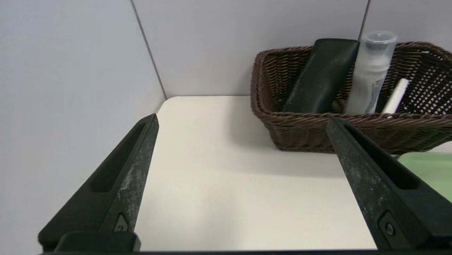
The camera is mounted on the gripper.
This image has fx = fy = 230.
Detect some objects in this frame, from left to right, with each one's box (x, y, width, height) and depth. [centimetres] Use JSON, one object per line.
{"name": "brown wicker basket", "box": [251, 42, 201, 112], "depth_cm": 25.6}
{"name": "black case", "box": [282, 39, 77, 74], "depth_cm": 35.7}
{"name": "clear plastic bottle", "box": [345, 31, 52, 83], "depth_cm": 27.9}
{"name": "white marker", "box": [381, 78, 28, 36], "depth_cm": 35.6}

